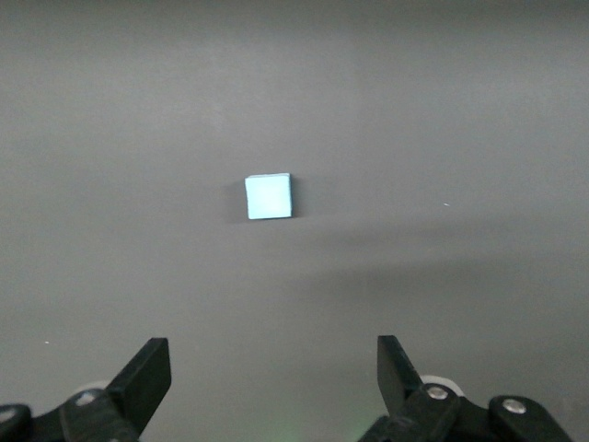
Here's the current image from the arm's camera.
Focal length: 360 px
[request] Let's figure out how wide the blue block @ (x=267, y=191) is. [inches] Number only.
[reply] 2.4
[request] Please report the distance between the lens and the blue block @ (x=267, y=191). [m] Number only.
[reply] 0.509
